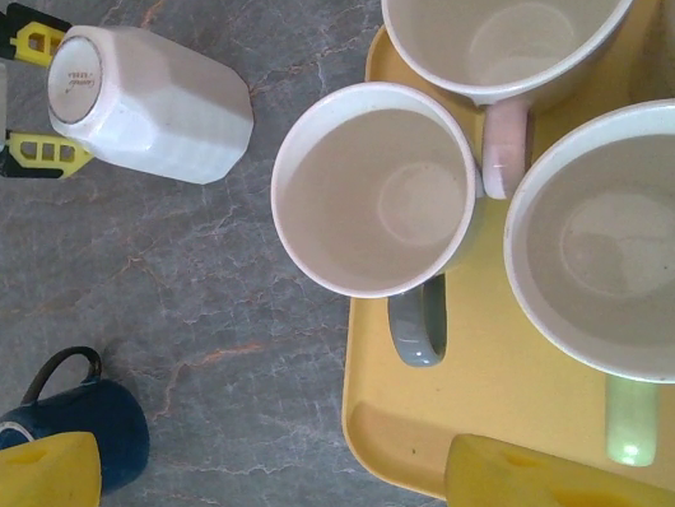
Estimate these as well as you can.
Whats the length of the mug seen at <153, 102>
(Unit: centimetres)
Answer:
Probably 12.5 cm.
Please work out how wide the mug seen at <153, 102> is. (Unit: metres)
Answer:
Best guess: 0.075 m.
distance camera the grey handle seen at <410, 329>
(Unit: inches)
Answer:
Roughly 7.8 in.
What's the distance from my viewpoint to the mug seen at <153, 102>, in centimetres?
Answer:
Looks like 26.3 cm.
